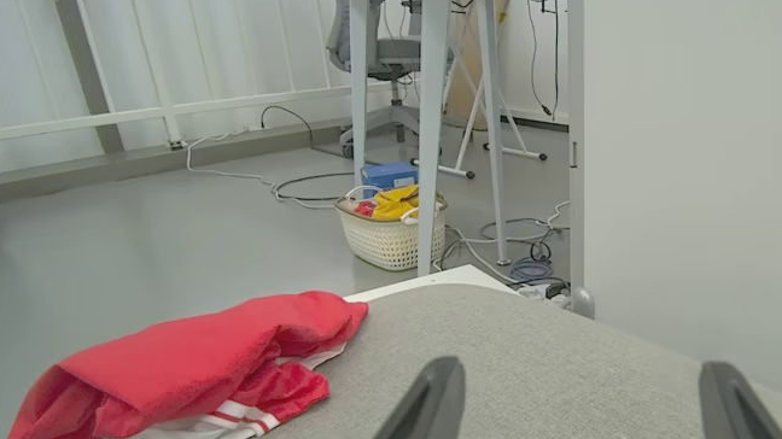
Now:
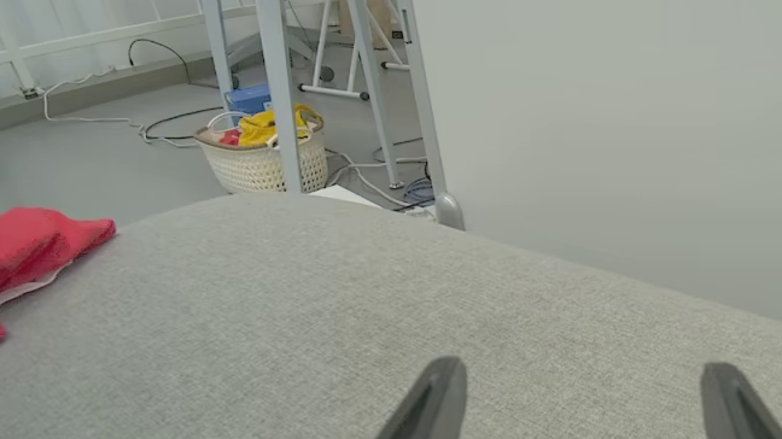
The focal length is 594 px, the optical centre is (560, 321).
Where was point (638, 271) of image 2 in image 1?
[761, 376]
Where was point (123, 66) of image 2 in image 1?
[255, 128]
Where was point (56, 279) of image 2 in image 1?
[345, 349]
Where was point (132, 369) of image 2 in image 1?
hidden
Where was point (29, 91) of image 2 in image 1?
[175, 143]
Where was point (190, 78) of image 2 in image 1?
[313, 144]
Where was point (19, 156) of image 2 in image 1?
[164, 201]
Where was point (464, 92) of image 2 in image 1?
[618, 210]
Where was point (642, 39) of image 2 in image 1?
out of view
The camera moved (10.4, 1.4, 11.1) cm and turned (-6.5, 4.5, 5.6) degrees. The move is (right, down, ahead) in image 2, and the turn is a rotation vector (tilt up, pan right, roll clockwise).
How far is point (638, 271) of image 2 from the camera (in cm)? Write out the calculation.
In image 1: (761, 376)
Lens distortion: small
With the camera's turn undone = (761, 376) rotated by (6.5, -4.5, -5.6) degrees = (711, 291)
Parallax in x = 711 - 638 = 73 px
Pixels from centre = 711 - 560 = 151 px
Depth = (focal length * move right - pixels from centre * move ahead) / parallax = (594 * 10.4 - 151 * 11.1) / 73 = (6177.6 - 1676.1) / 73 = 4501.5 / 73 = 61.7 cm
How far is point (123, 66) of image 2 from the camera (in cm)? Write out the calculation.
In image 1: (255, 128)
Lens distortion: too large to triangulate
Depth by eye ~ 253.4 cm
